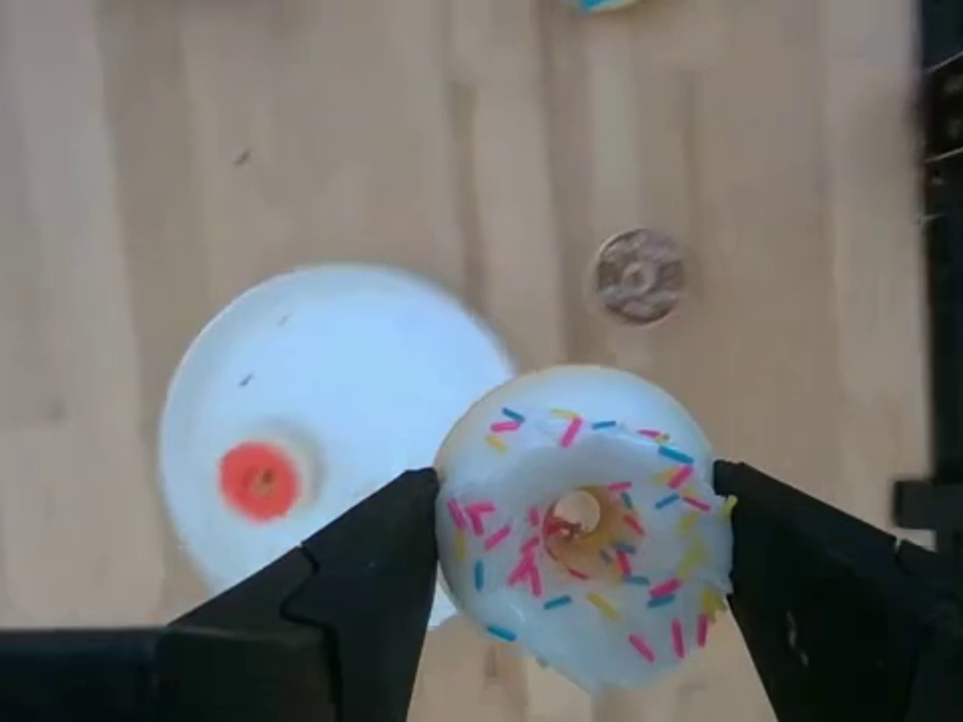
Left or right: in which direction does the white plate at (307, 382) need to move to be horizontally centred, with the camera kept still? right
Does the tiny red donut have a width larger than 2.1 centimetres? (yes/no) yes
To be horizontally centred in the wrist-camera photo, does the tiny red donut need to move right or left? right
